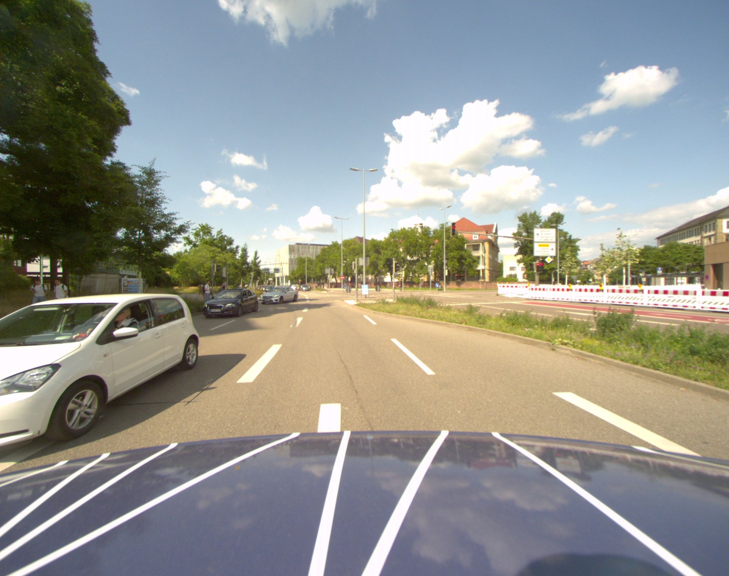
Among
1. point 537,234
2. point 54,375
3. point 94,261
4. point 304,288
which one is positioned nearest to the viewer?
point 54,375

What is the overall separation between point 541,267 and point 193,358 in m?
88.5

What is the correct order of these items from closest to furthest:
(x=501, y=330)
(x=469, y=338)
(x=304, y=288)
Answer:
(x=469, y=338) < (x=501, y=330) < (x=304, y=288)

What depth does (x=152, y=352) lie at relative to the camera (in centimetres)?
414

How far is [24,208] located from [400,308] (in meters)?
17.6

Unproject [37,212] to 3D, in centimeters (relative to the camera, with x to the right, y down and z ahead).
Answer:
(-1469, -337, 1207)

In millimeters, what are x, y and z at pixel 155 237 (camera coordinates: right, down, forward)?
(-9151, -2210, 12078)

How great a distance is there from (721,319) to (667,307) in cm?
403

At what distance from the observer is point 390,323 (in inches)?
458

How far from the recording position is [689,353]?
17.2 feet

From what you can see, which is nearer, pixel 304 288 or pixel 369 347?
pixel 369 347

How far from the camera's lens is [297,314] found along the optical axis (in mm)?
15890

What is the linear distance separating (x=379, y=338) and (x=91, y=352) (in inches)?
262

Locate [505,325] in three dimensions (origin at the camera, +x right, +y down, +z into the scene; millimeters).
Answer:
(4206, 1115, 8937)

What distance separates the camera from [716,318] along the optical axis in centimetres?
1253

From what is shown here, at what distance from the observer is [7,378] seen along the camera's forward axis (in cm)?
261

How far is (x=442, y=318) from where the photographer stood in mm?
12271

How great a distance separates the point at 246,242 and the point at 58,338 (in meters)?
28.4

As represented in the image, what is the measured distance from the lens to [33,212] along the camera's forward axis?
1177 cm

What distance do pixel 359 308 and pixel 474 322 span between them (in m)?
8.14

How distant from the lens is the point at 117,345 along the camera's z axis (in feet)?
11.1

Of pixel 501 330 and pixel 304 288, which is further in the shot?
pixel 304 288

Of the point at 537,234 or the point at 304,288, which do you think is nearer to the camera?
the point at 537,234
